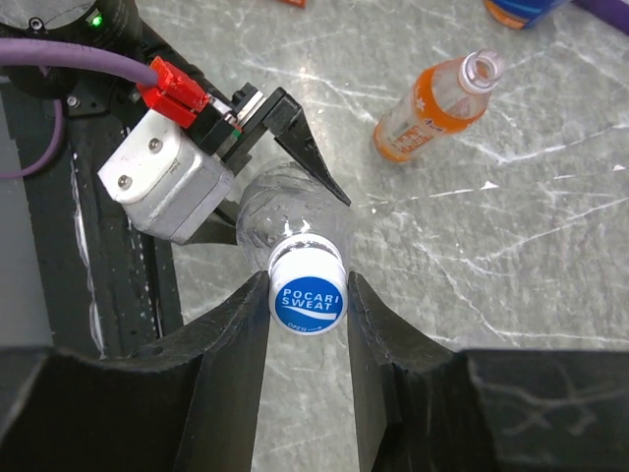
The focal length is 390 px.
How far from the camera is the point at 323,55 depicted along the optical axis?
488 mm

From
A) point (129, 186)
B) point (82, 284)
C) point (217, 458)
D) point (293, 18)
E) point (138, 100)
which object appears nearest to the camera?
point (217, 458)

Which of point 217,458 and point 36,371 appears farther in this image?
point 217,458

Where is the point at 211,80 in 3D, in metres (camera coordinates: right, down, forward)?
(-0.135, -0.189, 0.473)

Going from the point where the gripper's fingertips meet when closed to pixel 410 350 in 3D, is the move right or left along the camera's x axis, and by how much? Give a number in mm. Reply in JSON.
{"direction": "right", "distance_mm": 23}

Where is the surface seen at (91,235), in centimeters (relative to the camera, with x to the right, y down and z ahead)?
(-27.2, 0.2, 45.4)

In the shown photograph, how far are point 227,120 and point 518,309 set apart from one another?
49.8 centimetres

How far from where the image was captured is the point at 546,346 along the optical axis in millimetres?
527

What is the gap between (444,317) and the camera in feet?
1.671

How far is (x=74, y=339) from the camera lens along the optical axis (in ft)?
1.482

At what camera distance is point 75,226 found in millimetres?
451

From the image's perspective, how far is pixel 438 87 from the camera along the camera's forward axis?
0.314 meters

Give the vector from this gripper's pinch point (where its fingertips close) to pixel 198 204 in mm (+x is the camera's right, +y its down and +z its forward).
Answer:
(-47, -31, 14)

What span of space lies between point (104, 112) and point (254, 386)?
458 mm

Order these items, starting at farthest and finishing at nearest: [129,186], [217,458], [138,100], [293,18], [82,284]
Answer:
[293,18], [82,284], [138,100], [129,186], [217,458]

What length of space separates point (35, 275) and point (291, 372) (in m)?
0.324

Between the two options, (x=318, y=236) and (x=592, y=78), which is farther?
(x=592, y=78)

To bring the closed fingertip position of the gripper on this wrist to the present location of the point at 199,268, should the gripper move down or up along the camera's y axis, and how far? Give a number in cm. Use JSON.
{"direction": "down", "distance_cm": 2.4}

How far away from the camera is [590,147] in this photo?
20.97 inches

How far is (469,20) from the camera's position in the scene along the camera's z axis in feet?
1.676

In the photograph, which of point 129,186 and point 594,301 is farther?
point 594,301

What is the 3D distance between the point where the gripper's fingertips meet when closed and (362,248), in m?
0.351

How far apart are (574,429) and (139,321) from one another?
504 millimetres

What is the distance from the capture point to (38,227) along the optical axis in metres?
0.447

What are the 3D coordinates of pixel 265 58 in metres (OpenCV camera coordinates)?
(-0.070, -0.219, 0.480)

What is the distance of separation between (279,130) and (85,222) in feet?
1.174

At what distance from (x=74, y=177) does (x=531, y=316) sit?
610 mm
